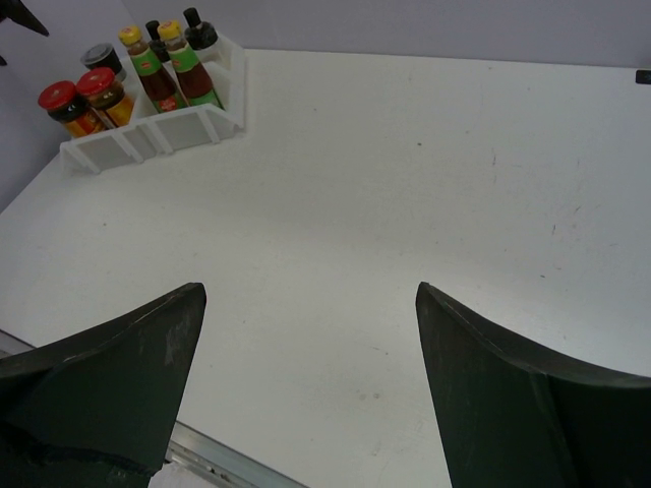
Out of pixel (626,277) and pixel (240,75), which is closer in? Pixel (626,277)
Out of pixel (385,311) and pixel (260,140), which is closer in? Pixel (385,311)
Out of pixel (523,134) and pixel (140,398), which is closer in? Pixel (140,398)
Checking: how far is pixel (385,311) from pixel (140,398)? 39.6 cm
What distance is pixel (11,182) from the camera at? 77.0 cm
